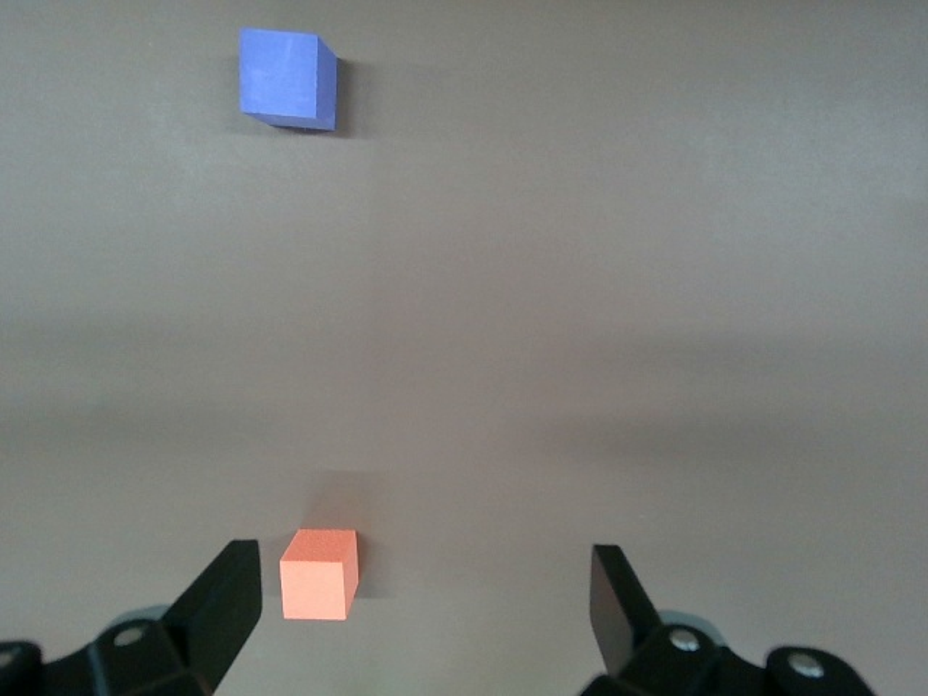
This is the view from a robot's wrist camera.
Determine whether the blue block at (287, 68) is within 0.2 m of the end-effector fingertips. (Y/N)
N
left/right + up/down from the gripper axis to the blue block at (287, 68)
left by 0.124 m and up by 0.243 m
